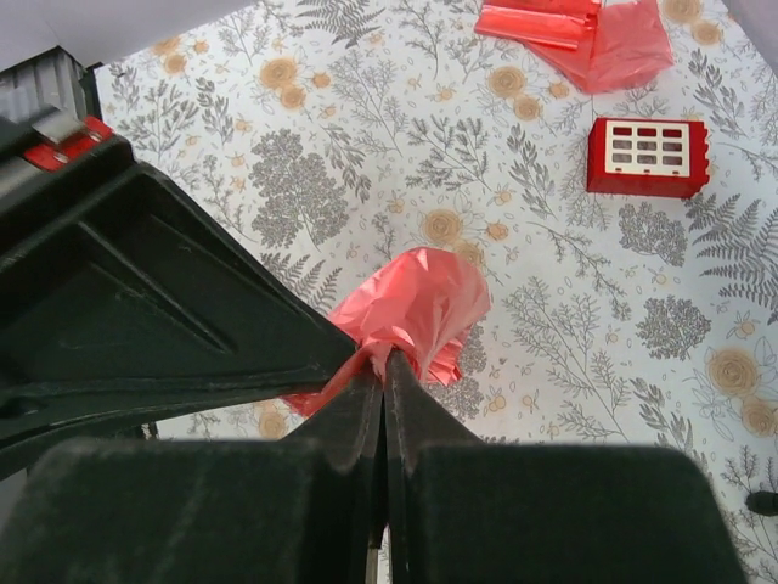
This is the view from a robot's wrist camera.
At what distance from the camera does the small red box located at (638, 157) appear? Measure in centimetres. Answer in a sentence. Measured from the camera, the small red box located at (638, 157) is 43.7 cm away.
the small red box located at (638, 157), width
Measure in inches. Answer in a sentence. From the image, the width of the small red box located at (638, 157) is estimated at 2.7 in.
